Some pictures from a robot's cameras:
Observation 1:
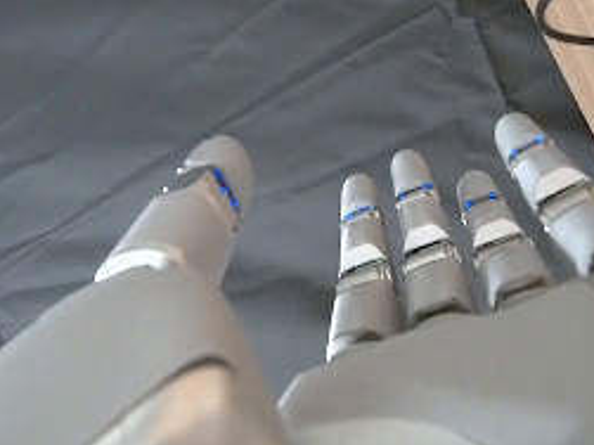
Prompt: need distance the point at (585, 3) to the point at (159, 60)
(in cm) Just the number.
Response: 50.4

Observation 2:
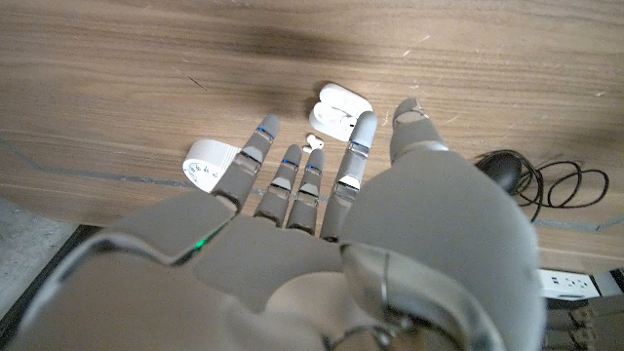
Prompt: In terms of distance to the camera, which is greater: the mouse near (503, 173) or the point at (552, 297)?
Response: point at (552, 297)

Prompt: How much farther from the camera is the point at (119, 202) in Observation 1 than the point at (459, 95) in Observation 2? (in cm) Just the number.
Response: 49.4

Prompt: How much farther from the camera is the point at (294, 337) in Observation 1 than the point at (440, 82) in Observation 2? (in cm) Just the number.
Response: 42.1

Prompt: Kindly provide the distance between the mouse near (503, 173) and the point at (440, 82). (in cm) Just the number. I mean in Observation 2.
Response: 14.8

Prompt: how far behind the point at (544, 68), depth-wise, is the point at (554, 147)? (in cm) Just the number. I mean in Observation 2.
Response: 6.6

